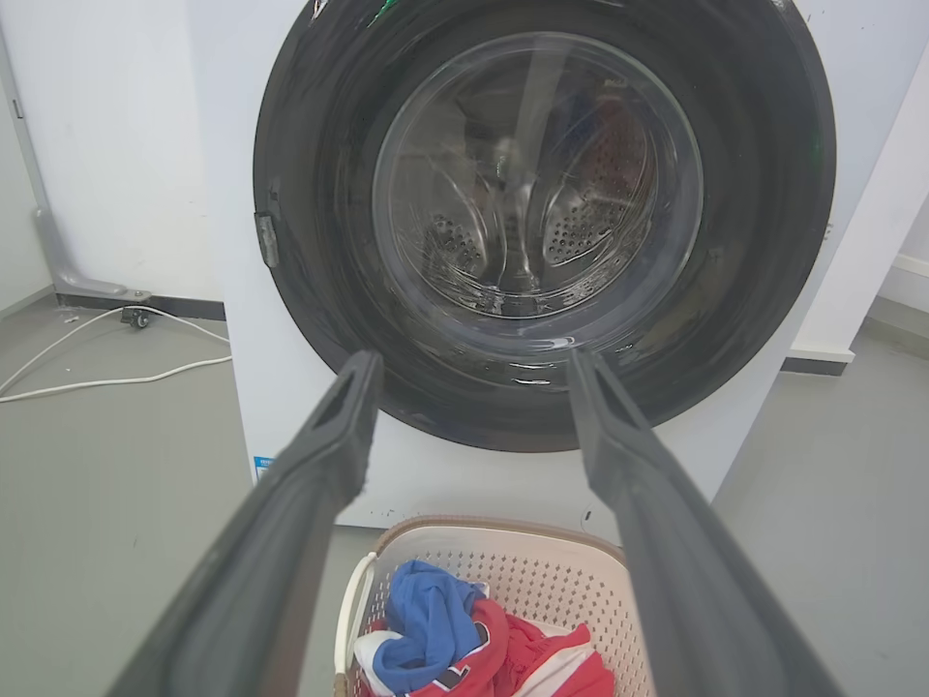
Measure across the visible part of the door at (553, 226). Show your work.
Real span ≈ 49.6 cm
Edge pixels: (255, 226), (824, 226)
Apparent span = 824 − 255 = 569 px
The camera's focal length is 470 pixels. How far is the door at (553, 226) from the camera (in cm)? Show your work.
Depth = focal length × real span ÷ apparent span = 470 × 49.6 ÷ 569 = 41.0 cm
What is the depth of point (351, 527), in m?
0.685
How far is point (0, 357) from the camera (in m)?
0.955
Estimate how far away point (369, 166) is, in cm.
43.3
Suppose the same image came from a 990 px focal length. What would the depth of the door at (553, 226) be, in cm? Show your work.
Depth = focal length × real span ÷ apparent span = 990 × 49.6 ÷ 569 = 86.3 cm
